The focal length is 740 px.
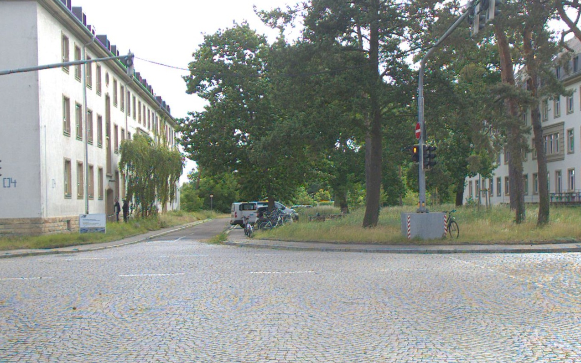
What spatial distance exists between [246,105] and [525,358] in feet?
124

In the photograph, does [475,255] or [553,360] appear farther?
[475,255]

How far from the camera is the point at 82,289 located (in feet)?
46.6

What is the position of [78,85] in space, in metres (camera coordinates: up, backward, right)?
(5.63, -45.70, -13.12)

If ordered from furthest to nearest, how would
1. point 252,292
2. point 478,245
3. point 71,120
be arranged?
1. point 71,120
2. point 478,245
3. point 252,292

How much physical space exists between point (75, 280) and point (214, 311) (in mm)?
6613

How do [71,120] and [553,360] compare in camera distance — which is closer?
[553,360]

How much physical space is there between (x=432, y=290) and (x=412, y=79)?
17744 millimetres

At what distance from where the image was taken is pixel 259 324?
9525 millimetres

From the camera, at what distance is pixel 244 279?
605 inches

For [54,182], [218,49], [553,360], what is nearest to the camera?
[553,360]

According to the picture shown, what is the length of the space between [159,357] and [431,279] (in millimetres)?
8286

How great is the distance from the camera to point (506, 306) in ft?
35.8

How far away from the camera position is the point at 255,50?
49724mm

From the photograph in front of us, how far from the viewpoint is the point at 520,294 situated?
12.3 meters

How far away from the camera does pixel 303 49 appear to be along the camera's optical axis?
30.9 metres

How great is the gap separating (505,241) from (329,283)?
12885mm

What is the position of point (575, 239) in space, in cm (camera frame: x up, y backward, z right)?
(-190, -2513, 975)

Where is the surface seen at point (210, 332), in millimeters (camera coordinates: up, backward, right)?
(-1748, -8912, -968)

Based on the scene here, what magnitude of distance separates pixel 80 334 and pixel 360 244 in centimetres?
1875

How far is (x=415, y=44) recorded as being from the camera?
106ft

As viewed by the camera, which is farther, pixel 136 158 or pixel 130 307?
pixel 136 158

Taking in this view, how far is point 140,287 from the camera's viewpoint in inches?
560
